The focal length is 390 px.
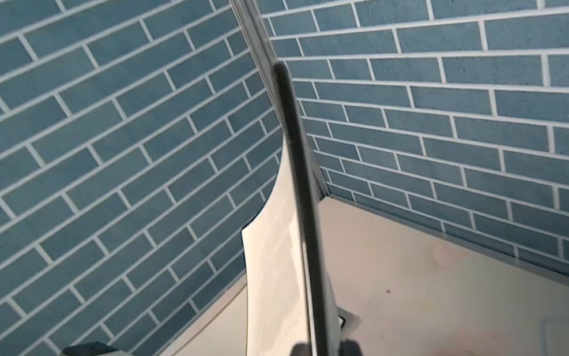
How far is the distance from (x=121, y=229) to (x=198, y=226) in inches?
5.41

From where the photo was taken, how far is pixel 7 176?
58.5 centimetres

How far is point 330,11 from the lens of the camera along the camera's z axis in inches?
22.97

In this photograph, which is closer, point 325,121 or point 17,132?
point 17,132

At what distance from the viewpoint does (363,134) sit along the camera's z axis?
0.692m

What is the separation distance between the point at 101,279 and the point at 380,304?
1.484 feet

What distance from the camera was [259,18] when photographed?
733 millimetres

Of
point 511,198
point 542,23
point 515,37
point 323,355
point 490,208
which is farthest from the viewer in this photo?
point 490,208

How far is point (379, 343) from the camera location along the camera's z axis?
0.552 metres

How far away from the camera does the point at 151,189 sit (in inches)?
27.80

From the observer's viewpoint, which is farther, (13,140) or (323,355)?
(13,140)

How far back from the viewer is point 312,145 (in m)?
0.851

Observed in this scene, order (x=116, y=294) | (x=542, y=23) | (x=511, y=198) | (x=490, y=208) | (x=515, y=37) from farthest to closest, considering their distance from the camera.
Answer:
1. (x=116, y=294)
2. (x=490, y=208)
3. (x=511, y=198)
4. (x=515, y=37)
5. (x=542, y=23)

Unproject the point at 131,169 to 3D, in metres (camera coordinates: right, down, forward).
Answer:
(-0.250, -0.016, 0.680)

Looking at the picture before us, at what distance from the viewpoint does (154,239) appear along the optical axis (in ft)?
2.385

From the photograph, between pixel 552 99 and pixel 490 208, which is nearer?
pixel 552 99

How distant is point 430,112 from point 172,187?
18.21 inches

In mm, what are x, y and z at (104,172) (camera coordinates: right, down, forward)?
(-283, -11, 655)

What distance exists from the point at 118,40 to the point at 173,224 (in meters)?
0.311

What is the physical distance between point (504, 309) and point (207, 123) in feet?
1.827

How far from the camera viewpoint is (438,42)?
46.7 cm

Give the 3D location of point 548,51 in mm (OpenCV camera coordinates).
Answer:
(278, -124, 373)

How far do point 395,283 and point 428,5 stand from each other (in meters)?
0.388
